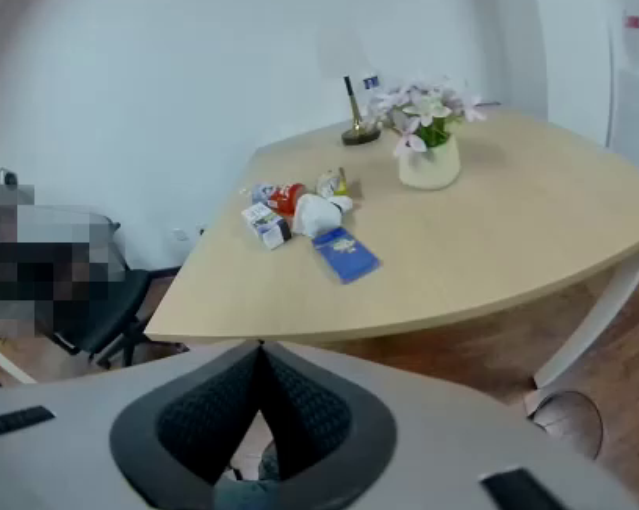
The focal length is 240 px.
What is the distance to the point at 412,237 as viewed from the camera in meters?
0.351

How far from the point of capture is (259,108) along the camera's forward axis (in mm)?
943

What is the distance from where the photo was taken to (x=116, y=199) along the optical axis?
4.062ft

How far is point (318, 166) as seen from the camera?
0.638 m

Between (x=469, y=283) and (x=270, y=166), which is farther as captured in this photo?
(x=270, y=166)

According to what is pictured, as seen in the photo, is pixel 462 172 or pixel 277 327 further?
pixel 462 172

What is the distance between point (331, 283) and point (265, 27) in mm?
1072

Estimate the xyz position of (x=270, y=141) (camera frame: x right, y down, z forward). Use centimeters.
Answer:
(-22.6, -55.4, 105.1)

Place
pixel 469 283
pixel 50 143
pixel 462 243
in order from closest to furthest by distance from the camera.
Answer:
pixel 469 283, pixel 462 243, pixel 50 143

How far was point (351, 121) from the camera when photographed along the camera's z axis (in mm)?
934

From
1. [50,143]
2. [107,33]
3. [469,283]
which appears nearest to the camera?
[469,283]

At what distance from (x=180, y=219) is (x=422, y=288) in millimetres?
1524

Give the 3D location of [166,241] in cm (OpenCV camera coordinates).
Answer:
(-111.0, -7.7, 149.9)

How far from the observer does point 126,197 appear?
1.238m

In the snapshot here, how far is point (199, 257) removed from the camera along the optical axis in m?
0.448

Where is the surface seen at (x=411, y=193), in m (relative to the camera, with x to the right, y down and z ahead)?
(0.173, -0.110, 0.430)

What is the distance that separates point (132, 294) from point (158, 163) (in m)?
0.771

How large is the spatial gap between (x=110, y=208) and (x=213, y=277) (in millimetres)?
1647

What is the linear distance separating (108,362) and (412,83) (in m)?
1.982

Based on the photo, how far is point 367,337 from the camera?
0.277m

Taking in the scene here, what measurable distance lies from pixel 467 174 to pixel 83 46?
1.813m

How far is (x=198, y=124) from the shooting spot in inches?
38.24
